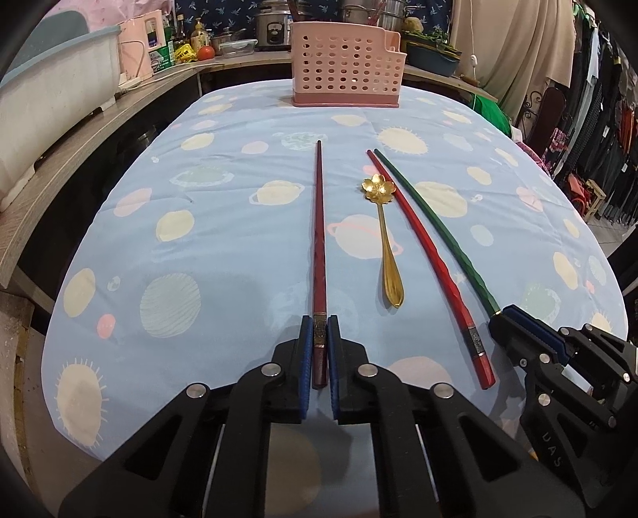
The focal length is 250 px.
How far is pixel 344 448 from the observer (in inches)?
3.58

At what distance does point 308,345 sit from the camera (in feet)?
0.309

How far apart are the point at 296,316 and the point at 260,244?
5.8 centimetres

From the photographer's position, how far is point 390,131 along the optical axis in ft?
0.924

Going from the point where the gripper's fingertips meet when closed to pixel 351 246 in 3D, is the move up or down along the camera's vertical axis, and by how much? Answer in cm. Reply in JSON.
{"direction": "up", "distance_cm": 4.2}

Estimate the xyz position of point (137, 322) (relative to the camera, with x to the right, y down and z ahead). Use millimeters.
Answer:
(-118, 42, 123)

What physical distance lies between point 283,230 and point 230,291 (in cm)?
5.7

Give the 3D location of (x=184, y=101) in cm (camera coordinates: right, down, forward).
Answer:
(-41.9, -48.3, 55.6)

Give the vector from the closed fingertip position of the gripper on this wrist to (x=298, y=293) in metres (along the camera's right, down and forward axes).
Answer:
(-0.012, -0.014, 0.012)

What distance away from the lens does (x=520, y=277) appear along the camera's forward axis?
0.152m

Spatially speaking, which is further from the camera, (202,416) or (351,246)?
(351,246)

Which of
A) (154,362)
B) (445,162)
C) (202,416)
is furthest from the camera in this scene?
(445,162)

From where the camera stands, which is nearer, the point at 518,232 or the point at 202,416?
the point at 202,416

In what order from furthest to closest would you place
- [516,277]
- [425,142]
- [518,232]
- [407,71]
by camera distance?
[407,71]
[425,142]
[518,232]
[516,277]

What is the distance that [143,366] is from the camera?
107 millimetres

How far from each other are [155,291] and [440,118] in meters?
0.470

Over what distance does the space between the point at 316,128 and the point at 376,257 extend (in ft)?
0.667

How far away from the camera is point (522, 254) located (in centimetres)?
16.6

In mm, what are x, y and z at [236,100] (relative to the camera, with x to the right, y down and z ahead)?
(-155, -293, 369)

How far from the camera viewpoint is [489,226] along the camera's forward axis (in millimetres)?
185

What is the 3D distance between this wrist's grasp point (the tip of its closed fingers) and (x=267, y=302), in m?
0.032

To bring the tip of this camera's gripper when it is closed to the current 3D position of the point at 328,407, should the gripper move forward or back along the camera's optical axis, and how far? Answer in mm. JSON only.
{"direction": "back", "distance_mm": 26}

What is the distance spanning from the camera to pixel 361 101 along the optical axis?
1.123ft

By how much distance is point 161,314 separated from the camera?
12.8 centimetres

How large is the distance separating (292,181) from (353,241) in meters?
0.083

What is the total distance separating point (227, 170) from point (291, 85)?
35.6 centimetres

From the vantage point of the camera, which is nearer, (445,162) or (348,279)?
(348,279)
